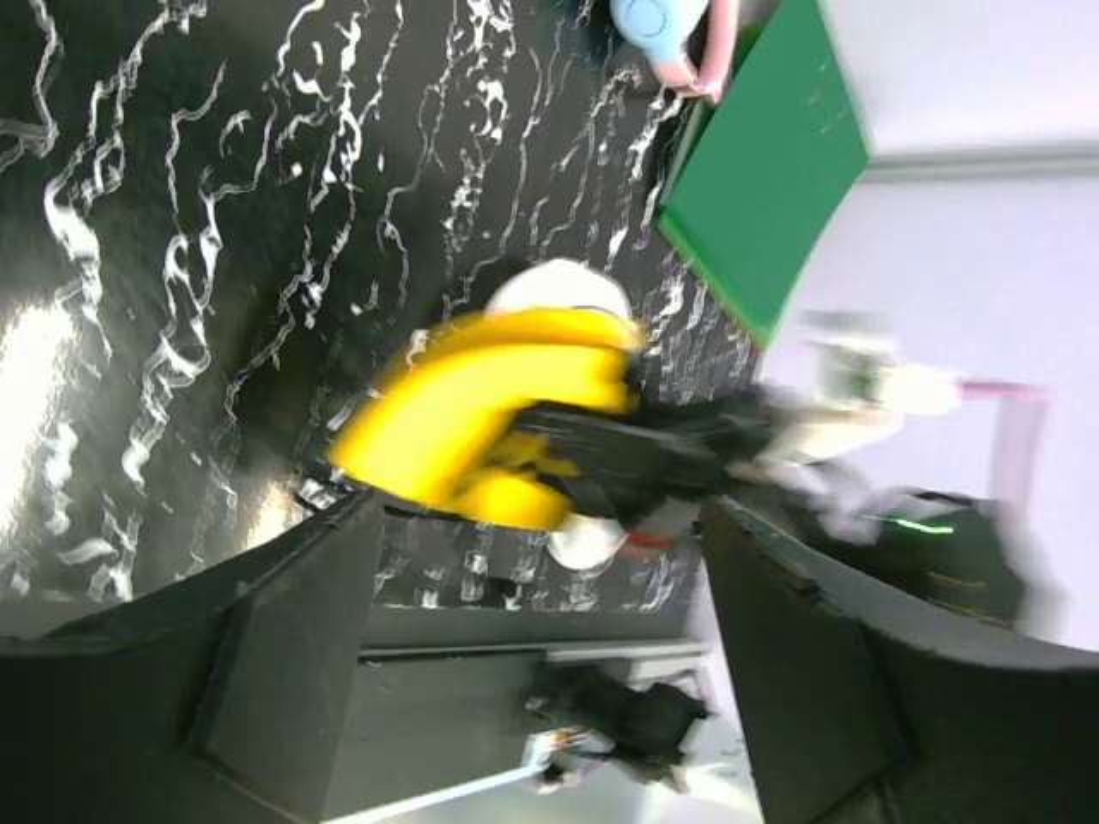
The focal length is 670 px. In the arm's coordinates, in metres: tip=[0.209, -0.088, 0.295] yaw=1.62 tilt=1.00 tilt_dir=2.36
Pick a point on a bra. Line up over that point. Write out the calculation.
Bra: pixel (473, 421)
Spot straight below the gripper: (106, 351)
Offset right in the picture ≈ 0.117 m
Offset up in the picture ≈ -0.032 m
Picture right, in the arm's axes = (cos(yaw), sin(yaw)) = (cos(1.62), sin(1.62)) = (-0.049, 0.999)
Picture up, in the arm's axes = (-sin(yaw), cos(yaw)) = (-0.999, -0.049)
Move = offset right × picture right + offset up × picture up = 0.117 × (-0.049, 0.999) + (-0.032) × (-0.999, -0.049) = (0.026, 0.118) m
Target = tip + move = (0.209, -0.088) + (0.026, 0.118) = (0.235, 0.030) m
Length of the move = √(0.026² + 0.118²) = 0.121 m
Lined up before the move (within 0.02 m)? 0.121 ≥ 0.02, so no
